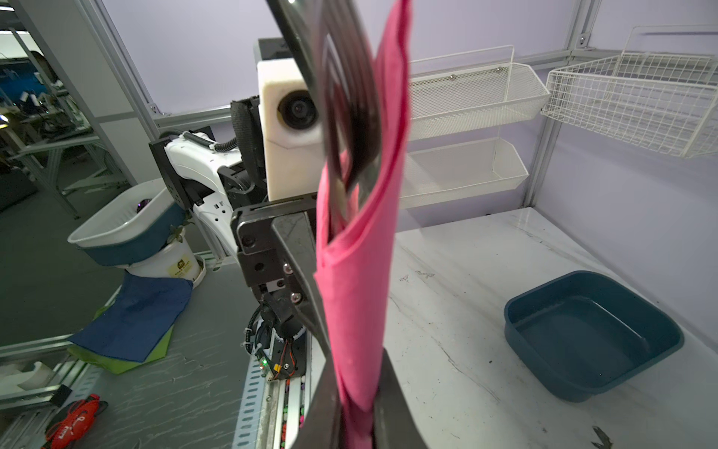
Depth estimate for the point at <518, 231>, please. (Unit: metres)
0.726 metres or so.

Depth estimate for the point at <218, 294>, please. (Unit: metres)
0.683 metres or so.

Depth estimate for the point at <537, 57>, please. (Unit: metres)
0.607 metres or so.

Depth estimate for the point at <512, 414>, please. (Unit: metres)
0.400 metres or so.

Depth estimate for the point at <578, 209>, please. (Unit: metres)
0.682 metres or so.

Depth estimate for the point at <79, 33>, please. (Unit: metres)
0.661 metres or so.

